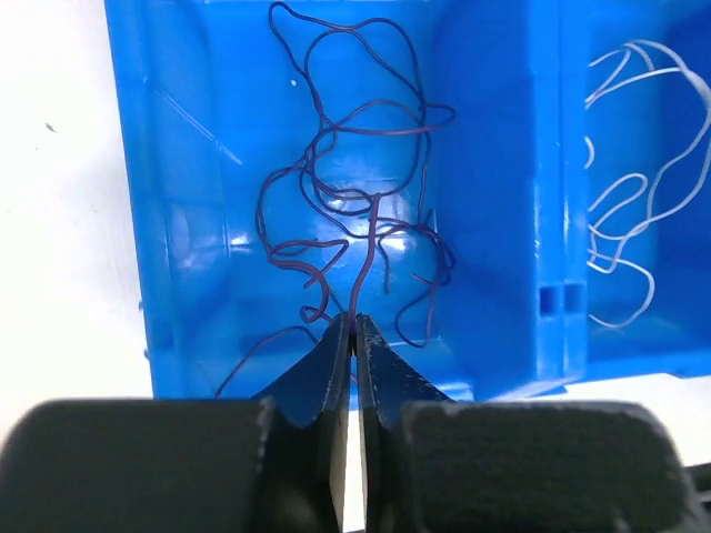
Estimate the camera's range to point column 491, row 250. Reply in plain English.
The distance from the camera to point column 491, row 250 is 8 inches.

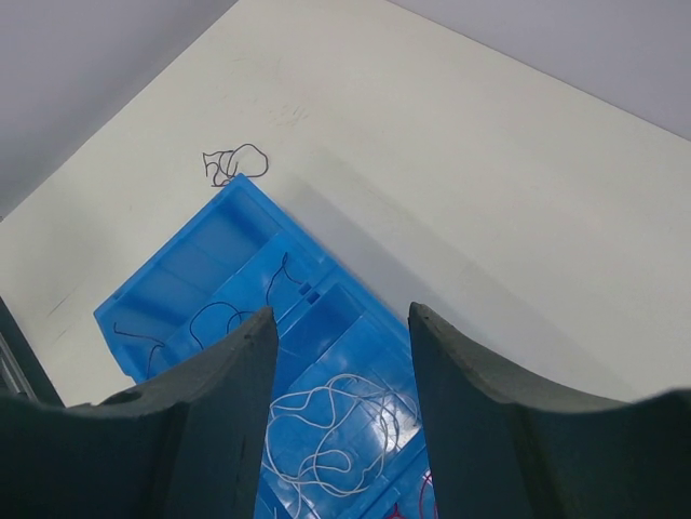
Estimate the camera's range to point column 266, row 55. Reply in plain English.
The distance from the camera to point column 266, row 55 is 25 inches.

